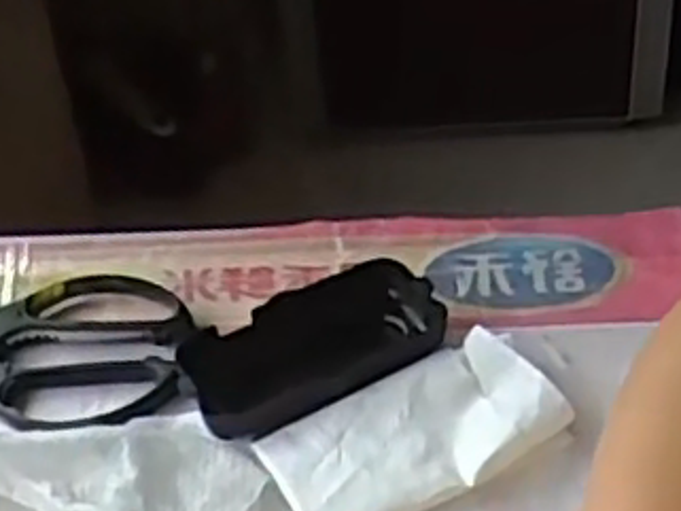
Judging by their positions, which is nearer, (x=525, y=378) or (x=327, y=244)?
(x=525, y=378)

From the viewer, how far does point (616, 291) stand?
570 mm

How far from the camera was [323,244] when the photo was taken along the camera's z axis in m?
0.610

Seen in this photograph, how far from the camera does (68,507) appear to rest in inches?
18.63

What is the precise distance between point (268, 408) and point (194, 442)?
1.30 inches

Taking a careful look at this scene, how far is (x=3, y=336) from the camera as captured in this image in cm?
56.2

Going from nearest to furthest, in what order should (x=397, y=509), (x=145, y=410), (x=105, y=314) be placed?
(x=397, y=509)
(x=145, y=410)
(x=105, y=314)

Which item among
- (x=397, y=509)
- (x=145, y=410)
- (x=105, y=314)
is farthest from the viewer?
(x=105, y=314)

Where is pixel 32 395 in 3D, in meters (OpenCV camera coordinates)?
(-0.133, 0.060, 0.541)

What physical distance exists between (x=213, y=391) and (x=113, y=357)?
0.225 feet

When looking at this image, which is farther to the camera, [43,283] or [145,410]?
[43,283]

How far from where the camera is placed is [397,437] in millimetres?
497

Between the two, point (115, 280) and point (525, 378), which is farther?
point (115, 280)

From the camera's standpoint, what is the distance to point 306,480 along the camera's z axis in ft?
1.569

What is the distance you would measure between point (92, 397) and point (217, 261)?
0.333 feet

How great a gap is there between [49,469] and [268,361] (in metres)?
0.100

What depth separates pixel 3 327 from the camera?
0.564 m

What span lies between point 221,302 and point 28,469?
0.137 metres

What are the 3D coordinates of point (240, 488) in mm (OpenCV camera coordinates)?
(-38, 90, 480)

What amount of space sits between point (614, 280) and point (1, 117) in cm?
151.1

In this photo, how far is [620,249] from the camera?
59.1 cm

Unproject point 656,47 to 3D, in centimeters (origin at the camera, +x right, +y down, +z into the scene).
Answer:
(70.8, -46.4, 285.9)

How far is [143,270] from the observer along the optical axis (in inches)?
23.93
